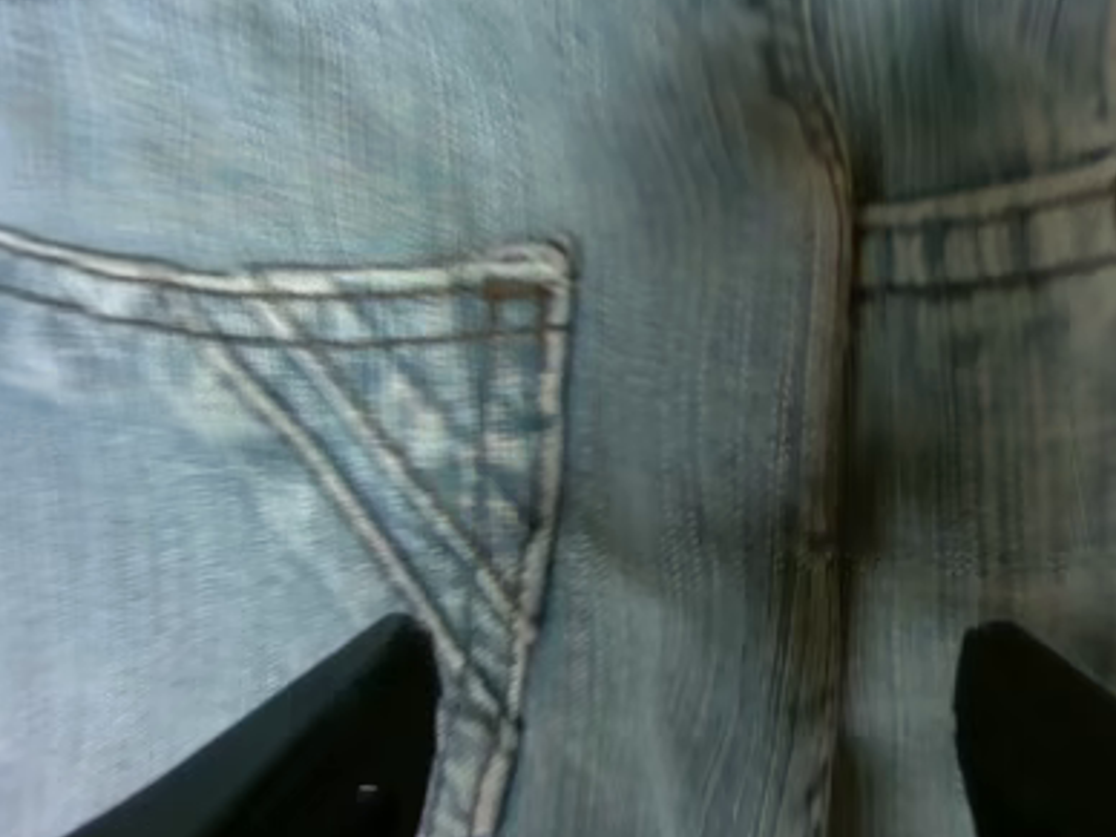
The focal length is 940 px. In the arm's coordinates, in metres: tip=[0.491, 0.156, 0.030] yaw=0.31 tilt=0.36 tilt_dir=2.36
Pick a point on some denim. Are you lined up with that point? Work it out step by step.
Denim: pixel (461, 245)
Spot straight below the gripper: (728, 576)
Offset right in the picture ≈ -0.035 m
Offset up in the picture ≈ 0.043 m
Picture right, in the arm's axes = (cos(yaw), sin(yaw)) = (cos(0.31), sin(0.31)) = (0.952, 0.305)
Picture up, in the arm's axes = (-sin(yaw), cos(yaw)) = (-0.305, 0.952)
Move = offset right × picture right + offset up × picture up = -0.035 × (0.952, 0.305) + 0.043 × (-0.305, 0.952) = (-0.046, 0.030) m
Goal = tip + move = (0.491, 0.156) + (-0.046, 0.030) = (0.445, 0.186) m
Length of the move = √((-0.046)² + 0.030²) = 0.055 m
Lined up (within 0.02 m)? 0.055 ≥ 0.02, so no
